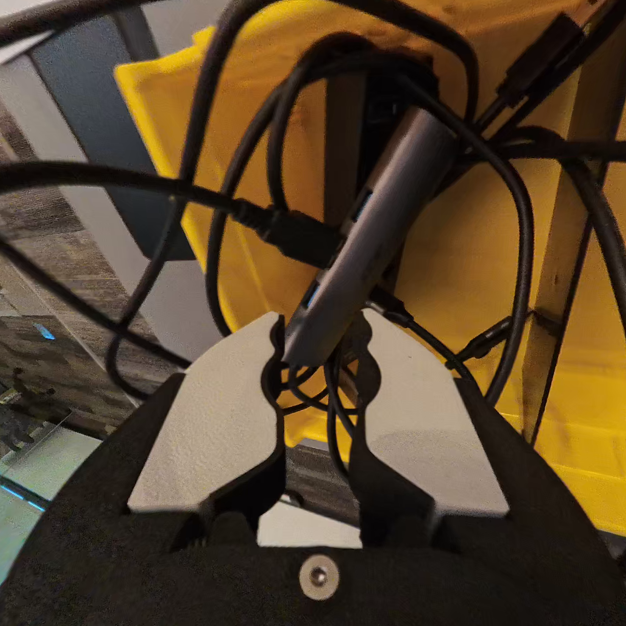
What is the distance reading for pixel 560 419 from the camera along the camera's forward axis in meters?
0.191

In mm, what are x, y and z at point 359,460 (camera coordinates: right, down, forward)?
(10, 32, 72)

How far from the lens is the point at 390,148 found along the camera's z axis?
128 mm

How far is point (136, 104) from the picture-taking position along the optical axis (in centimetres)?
12.6

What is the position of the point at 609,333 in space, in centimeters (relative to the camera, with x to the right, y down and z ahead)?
(17.6, 1.3, 19.6)

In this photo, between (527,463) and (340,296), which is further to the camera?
(340,296)

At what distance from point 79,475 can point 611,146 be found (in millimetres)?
149

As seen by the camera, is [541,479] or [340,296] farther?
[340,296]

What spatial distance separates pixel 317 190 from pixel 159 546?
8.06 inches

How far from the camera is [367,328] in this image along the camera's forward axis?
0.115 metres

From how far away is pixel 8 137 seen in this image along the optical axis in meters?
1.451

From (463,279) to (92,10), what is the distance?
0.203 m

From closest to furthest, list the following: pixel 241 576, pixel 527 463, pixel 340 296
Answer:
pixel 241 576
pixel 527 463
pixel 340 296

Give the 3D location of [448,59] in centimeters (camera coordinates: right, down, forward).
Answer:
(6.1, -11.2, 15.9)

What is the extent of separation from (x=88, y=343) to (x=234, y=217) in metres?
2.799

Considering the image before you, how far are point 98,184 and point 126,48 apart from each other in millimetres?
206

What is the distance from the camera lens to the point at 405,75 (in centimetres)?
11.9

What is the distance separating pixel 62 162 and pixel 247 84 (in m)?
0.105

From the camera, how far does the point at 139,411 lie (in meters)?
0.081

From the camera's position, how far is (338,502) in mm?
2325

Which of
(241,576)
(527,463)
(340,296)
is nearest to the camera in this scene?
(241,576)

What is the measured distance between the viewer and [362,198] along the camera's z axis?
135 mm
